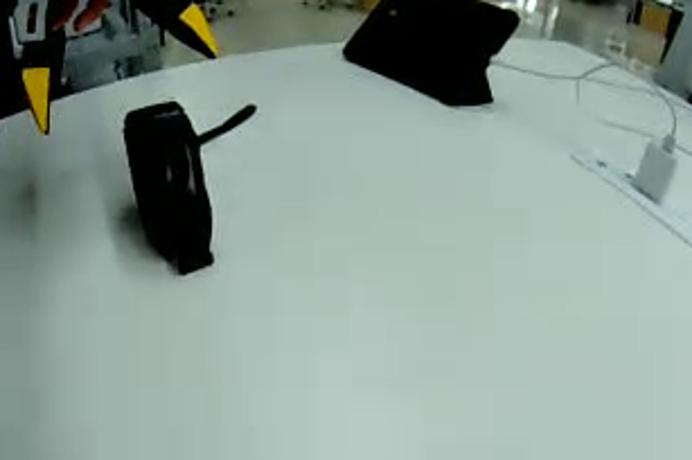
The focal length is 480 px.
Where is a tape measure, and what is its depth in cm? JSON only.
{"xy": [167, 181], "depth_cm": 28.1}
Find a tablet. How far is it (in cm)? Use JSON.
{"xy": [431, 41], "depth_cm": 53.4}
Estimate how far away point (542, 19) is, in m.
3.412
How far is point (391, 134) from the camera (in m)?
0.434
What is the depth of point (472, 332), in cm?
26.1
